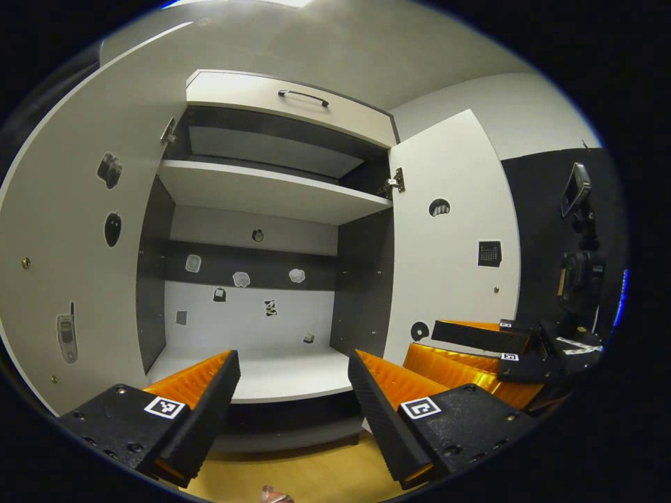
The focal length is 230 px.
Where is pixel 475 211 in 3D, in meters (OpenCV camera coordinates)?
(0.229, -0.072, 0.304)

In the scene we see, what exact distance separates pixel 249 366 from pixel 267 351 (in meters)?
0.14

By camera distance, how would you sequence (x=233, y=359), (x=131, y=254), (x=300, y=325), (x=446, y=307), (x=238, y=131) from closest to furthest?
(x=233, y=359) → (x=131, y=254) → (x=446, y=307) → (x=238, y=131) → (x=300, y=325)

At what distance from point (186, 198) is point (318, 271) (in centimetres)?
44.9

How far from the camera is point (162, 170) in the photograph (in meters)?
0.28

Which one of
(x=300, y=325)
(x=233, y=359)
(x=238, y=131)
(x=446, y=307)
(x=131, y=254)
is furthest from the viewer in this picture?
(x=300, y=325)

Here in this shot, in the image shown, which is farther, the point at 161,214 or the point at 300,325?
the point at 300,325

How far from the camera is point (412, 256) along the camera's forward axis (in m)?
0.42

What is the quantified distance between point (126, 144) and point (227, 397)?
30.0cm

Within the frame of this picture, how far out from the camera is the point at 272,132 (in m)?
0.42

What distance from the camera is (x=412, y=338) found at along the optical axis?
14.99 inches

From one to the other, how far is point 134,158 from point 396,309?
1.749 feet

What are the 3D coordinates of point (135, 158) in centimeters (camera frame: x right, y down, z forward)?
(-24.6, -14.0, 17.4)

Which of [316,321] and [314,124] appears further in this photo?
[316,321]

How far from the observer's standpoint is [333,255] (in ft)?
2.32

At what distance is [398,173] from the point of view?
460mm

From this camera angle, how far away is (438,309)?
34.6 cm

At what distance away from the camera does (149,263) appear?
334 millimetres

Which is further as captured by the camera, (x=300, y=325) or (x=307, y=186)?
(x=300, y=325)

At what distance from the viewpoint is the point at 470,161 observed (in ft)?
1.00

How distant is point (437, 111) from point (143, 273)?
2040 millimetres

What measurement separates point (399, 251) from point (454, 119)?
1.092 ft

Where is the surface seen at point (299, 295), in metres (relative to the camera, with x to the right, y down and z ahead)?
(-0.106, 0.150, 0.652)
